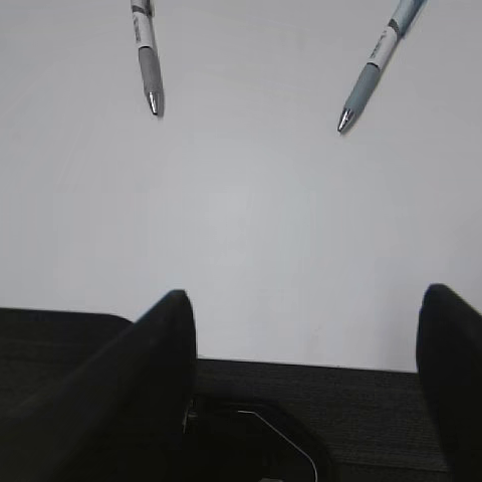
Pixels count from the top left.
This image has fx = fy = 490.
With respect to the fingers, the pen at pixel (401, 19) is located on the right.
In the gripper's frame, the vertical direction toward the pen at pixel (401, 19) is up.
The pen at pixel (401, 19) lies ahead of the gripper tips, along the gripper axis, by 28.5 cm.
